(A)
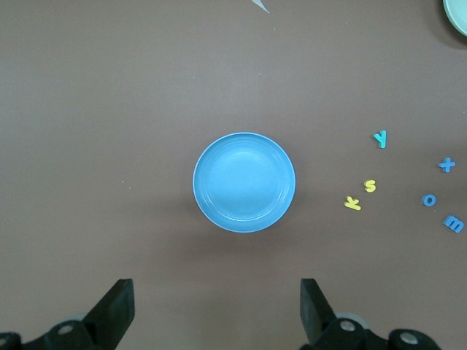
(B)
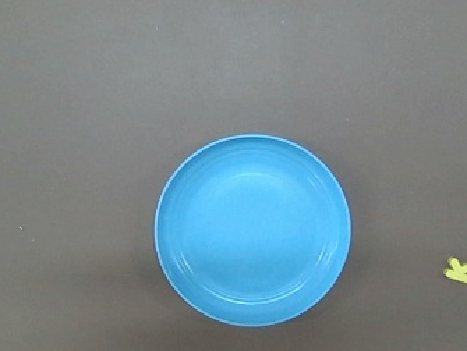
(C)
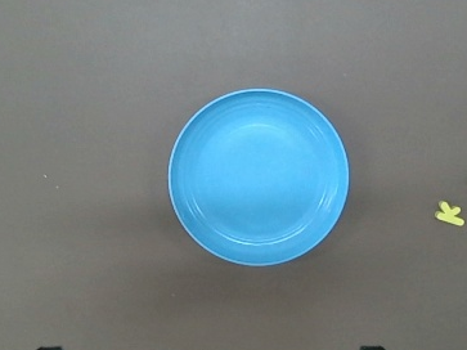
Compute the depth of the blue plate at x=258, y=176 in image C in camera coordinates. Roughly 56.5 cm.
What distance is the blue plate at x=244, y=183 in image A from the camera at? 56.5 cm, roughly.
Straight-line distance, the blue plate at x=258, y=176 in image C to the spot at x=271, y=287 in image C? 13.6 cm or so.
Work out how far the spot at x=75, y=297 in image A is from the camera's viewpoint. Its depth is about 60.5 cm.
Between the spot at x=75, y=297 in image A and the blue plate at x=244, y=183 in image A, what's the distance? Somewhere around 44.1 cm.
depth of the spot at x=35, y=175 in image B The depth is 55.8 cm.
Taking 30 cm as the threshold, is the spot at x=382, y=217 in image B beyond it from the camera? Yes.
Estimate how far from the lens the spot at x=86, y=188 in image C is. The depth is 57.4 cm.
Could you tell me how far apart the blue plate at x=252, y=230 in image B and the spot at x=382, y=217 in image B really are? 13.7 cm
